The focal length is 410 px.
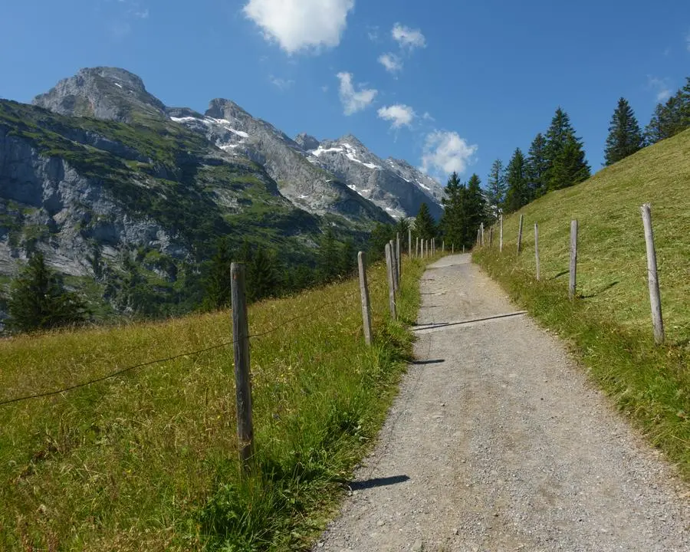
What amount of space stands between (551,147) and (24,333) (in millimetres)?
84075

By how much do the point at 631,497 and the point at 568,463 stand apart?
78cm

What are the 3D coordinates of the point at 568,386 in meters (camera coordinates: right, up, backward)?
(4.03, -2.00, -7.38)

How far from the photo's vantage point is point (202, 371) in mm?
8469

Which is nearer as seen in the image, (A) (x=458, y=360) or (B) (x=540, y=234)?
(A) (x=458, y=360)

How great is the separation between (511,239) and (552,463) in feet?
105

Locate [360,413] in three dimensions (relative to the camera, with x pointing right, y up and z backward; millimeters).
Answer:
(252, -2203, -6551)

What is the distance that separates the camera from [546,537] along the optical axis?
12.7ft

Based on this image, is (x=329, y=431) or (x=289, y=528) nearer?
(x=289, y=528)

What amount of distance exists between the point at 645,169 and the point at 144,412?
4376 centimetres

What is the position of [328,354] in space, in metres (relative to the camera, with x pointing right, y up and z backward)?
(-0.36, -1.71, -8.91)

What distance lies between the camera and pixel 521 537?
12.8ft

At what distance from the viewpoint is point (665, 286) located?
35.1 ft

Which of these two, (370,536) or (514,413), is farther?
(514,413)

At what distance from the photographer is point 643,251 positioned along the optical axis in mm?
15523

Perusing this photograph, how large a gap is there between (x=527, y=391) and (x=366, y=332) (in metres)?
3.60

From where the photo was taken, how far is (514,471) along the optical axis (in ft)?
16.4

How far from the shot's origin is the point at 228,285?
61344mm

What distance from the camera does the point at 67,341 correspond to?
13.0 m

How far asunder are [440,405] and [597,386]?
273 cm

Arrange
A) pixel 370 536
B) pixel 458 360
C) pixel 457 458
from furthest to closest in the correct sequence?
pixel 458 360 → pixel 457 458 → pixel 370 536

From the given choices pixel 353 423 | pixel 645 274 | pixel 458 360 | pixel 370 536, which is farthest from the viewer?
pixel 645 274

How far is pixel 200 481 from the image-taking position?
4398 millimetres
